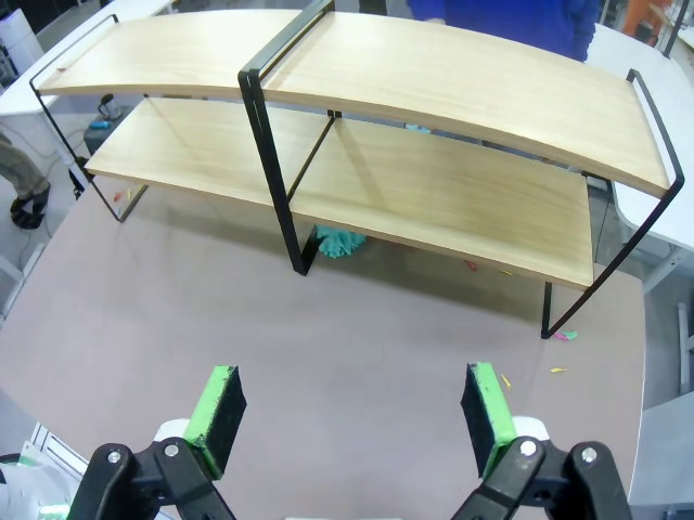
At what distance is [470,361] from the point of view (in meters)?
0.541

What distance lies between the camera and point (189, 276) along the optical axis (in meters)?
0.632

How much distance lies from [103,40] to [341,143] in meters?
0.435

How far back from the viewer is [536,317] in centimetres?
56.8

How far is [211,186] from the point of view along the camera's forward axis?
0.518 metres

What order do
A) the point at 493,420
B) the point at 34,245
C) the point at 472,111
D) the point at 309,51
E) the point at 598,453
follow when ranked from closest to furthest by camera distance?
the point at 598,453 < the point at 493,420 < the point at 472,111 < the point at 309,51 < the point at 34,245

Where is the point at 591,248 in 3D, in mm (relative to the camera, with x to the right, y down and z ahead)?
(317, -25, 441)

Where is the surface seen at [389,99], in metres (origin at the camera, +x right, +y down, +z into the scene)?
(0.036, -0.145, 0.313)

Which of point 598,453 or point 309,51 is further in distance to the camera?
point 309,51

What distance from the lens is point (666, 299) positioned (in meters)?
1.464

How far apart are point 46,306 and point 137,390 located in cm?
30.5

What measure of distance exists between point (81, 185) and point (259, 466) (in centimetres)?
192.4

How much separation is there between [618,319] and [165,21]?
2.870 feet

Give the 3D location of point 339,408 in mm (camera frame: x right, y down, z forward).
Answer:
(-10, 194, 517)

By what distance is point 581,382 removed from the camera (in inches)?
20.00

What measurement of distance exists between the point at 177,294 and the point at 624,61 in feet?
5.175

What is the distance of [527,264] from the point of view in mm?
432

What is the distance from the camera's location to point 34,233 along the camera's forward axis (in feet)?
6.184

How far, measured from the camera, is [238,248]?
65.7 centimetres

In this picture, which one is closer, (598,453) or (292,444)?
(598,453)

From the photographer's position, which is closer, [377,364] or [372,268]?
[377,364]

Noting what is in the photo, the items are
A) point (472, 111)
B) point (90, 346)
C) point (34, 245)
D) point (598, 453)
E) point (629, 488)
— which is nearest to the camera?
point (598, 453)

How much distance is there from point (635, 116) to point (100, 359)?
83.0 cm
